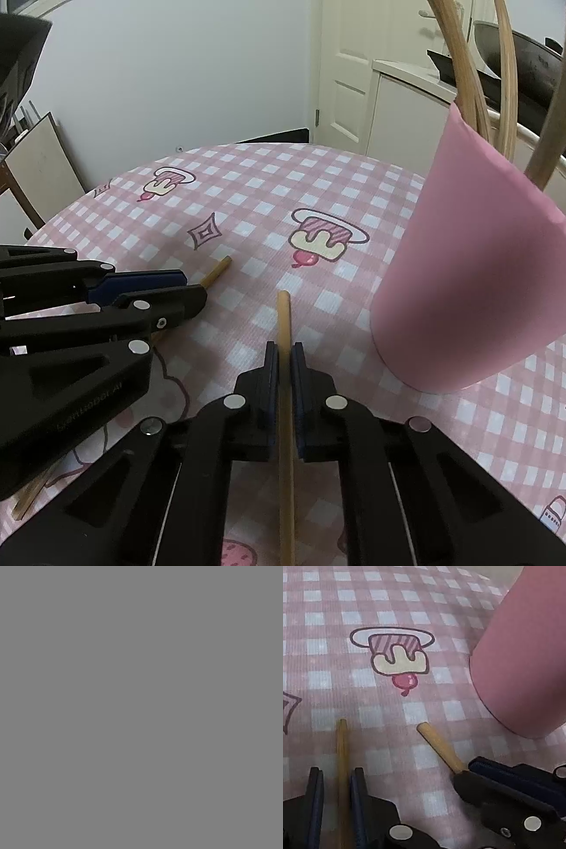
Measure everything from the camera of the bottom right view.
| closer to camera (the pink cup seen at [558, 660] vs the spot at [364, 596]) | the pink cup seen at [558, 660] |
| line length the spot at [314, 739] to the pink cup seen at [558, 660] | 123 millimetres |
| depth of the spot at [446, 686] | 173 millimetres |
| depth of the spot at [414, 653] | 177 millimetres |
| depth of the spot at [319, 647] | 157 millimetres |
